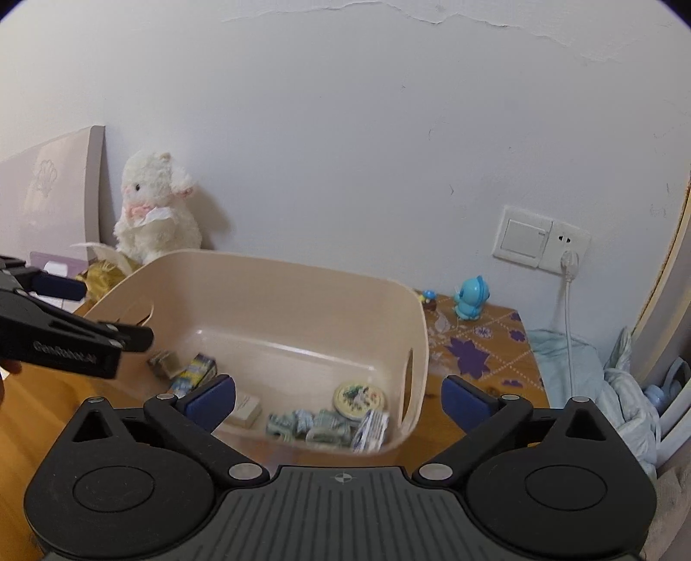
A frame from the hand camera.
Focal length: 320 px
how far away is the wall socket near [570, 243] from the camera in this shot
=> 43.6 cm
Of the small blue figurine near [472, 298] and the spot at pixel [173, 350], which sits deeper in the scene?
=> the small blue figurine near [472, 298]
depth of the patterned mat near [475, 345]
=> 43.1 cm
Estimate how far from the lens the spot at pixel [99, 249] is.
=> 35.2 cm
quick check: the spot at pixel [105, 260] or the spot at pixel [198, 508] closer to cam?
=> the spot at pixel [198, 508]
